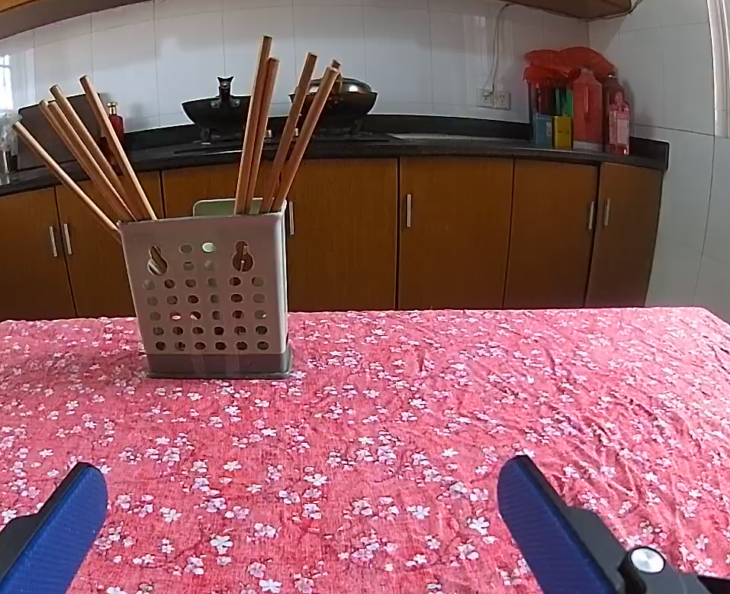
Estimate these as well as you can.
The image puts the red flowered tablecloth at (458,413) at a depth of 0.36 m.
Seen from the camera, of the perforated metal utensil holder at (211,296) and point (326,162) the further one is point (326,162).
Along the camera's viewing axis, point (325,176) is 1.46 m out.
